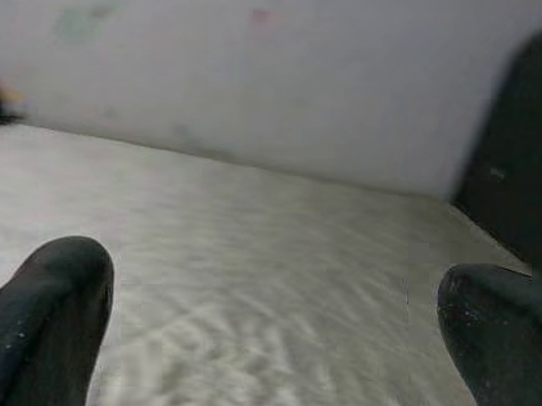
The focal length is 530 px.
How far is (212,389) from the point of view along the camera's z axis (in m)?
0.637

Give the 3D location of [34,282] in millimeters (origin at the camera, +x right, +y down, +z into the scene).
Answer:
(-36, 12, 77)

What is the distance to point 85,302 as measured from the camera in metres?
0.084

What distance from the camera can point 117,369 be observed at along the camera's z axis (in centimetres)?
62.5

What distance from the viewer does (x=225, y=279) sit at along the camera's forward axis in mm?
881

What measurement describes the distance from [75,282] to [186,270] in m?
0.807

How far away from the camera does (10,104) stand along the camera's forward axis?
1301 mm

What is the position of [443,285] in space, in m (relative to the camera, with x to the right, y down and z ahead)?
(0.034, 0.016, 0.103)

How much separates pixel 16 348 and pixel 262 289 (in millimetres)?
831

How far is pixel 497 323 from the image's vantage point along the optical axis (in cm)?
8.3

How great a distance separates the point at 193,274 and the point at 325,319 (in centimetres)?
23.3

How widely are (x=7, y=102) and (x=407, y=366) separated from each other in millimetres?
1118

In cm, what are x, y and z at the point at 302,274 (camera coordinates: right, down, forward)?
(5.8, 13.4, 97.3)

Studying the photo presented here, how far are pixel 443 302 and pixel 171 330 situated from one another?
664mm

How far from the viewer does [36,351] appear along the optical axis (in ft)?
0.215

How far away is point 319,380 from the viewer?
0.707 m

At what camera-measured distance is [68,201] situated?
0.991 meters

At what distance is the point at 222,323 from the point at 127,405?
0.219 meters
